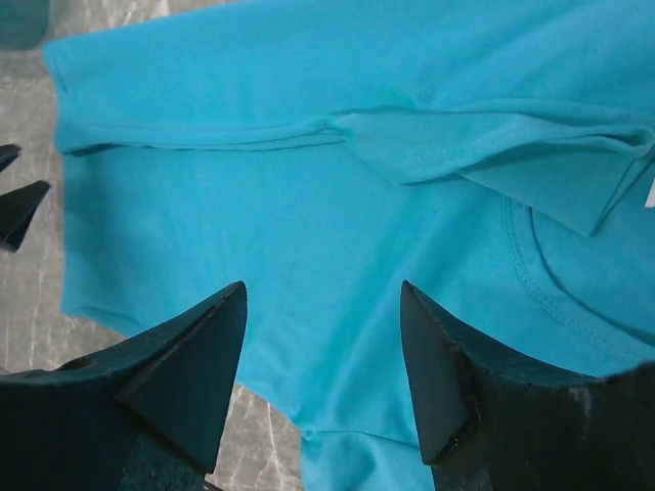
If an object at the centre and the collar seen at (x=573, y=297) were listed from right to left, would the collar seen at (x=573, y=297) be listed after or before the centre object?

before

Judged from the camera's view, is the sentence 'the collar seen at (x=573, y=297) is not on the gripper's right' true or false?

false

